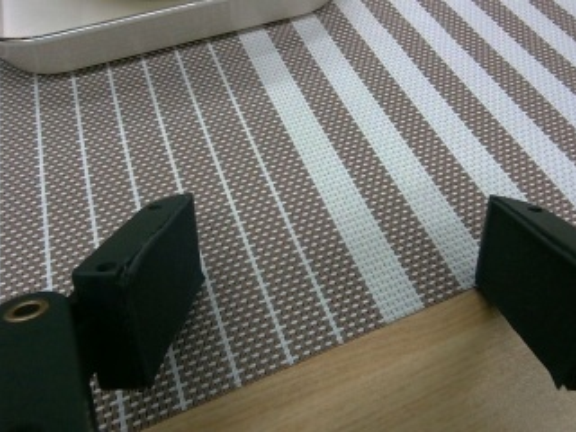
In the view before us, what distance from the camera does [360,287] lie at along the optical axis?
101mm

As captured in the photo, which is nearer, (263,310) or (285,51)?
(263,310)

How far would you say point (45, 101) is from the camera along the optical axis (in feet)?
0.46

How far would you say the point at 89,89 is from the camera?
143 millimetres

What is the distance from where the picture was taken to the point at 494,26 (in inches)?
6.17

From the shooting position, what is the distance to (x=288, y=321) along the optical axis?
0.10m

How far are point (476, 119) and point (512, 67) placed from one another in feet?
0.11

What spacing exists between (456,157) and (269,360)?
8.4cm

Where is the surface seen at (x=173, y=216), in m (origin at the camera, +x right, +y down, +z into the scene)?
(-0.023, 0.000, 0.081)

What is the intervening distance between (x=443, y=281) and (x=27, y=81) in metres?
0.16

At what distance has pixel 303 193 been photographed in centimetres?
11.7

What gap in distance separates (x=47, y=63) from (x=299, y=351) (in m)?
0.13

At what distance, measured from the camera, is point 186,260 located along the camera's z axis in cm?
8.5

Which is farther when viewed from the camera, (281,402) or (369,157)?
(369,157)

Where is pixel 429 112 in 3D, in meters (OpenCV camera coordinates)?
(0.049, -0.036, 0.132)

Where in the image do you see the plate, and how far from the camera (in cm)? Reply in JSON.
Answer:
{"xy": [107, 42], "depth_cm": 14.0}

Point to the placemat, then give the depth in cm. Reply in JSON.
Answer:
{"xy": [306, 180], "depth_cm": 11.9}

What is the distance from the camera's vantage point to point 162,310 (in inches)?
2.94
